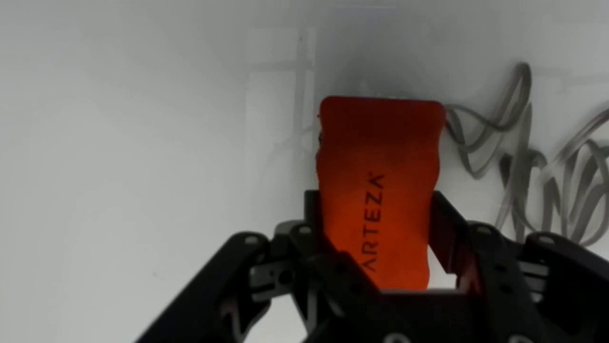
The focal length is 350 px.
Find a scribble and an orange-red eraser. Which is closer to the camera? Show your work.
Scribble: at (520, 183), depth ≈ 17.1 cm
Orange-red eraser: at (380, 143), depth ≈ 14.7 cm
Compare the depths: 14.7 < 17.1
Closer: orange-red eraser
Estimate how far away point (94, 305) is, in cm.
23.1
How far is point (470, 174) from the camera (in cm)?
17.5
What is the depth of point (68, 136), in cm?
21.1
